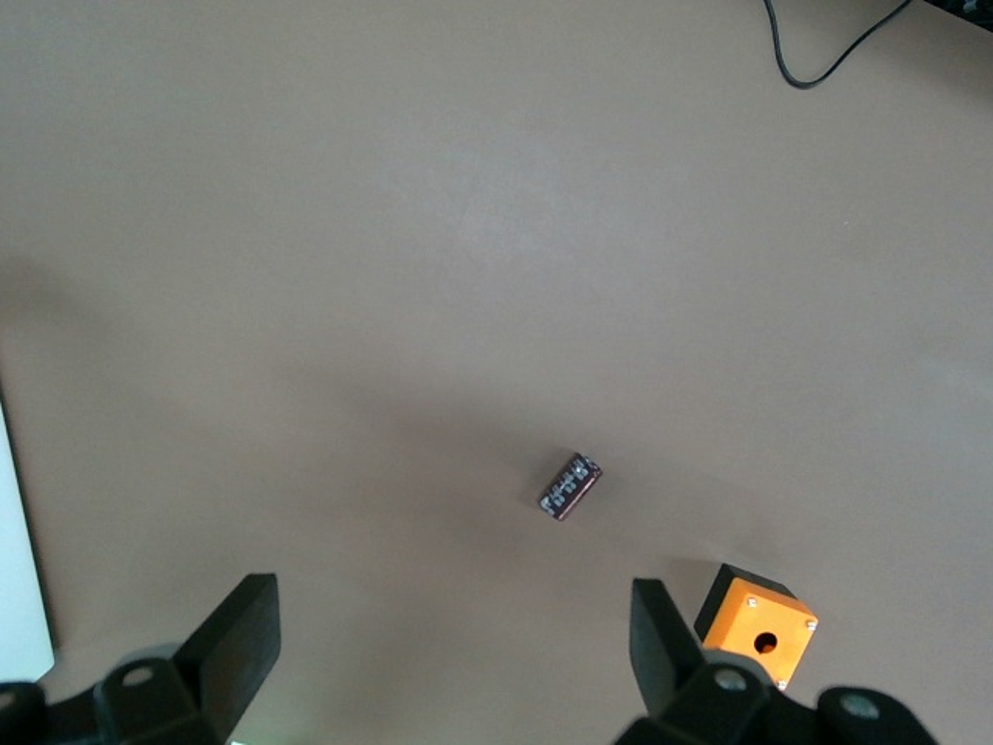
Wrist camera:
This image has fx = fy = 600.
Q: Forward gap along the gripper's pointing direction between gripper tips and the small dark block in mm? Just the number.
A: 398
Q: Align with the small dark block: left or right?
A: right
